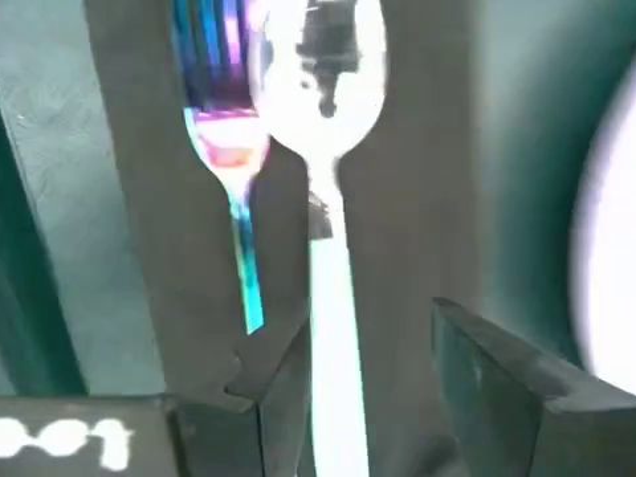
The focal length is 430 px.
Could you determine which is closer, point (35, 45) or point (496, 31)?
point (35, 45)

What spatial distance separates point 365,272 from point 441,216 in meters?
0.04

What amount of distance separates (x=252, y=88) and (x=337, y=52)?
0.091 ft

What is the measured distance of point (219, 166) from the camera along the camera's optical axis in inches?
5.26

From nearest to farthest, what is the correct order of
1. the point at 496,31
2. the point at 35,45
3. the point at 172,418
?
the point at 172,418 → the point at 35,45 → the point at 496,31

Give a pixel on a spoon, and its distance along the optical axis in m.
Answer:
(317,72), 0.129 m

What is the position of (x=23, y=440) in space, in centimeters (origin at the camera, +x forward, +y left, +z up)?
(3.6, 2.4, -1.7)

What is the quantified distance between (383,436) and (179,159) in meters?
0.13

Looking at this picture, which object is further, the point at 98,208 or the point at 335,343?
the point at 335,343

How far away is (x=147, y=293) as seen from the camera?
0.14 metres

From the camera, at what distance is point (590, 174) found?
16.6 centimetres

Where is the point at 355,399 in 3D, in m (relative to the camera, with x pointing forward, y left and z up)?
(0.165, -0.015, -0.062)

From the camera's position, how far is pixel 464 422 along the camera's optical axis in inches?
3.25

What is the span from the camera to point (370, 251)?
157 millimetres

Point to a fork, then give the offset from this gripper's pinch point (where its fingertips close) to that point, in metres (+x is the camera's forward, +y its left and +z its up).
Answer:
(217, 93), offset (0.020, 0.045, 0.063)

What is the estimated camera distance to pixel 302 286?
0.15 metres

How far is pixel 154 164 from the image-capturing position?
13.6 cm

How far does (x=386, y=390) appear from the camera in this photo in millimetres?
170

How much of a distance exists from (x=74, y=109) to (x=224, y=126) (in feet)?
0.14
